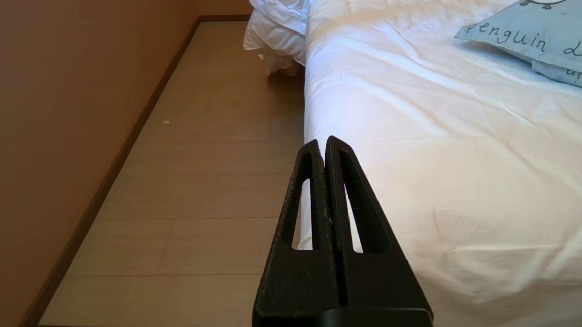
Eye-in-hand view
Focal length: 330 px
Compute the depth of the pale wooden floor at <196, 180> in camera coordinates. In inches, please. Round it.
47

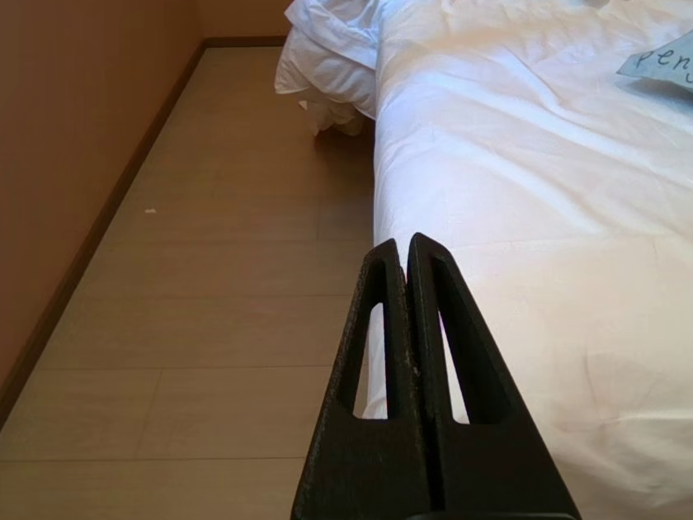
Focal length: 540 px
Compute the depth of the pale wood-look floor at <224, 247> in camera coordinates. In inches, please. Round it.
53

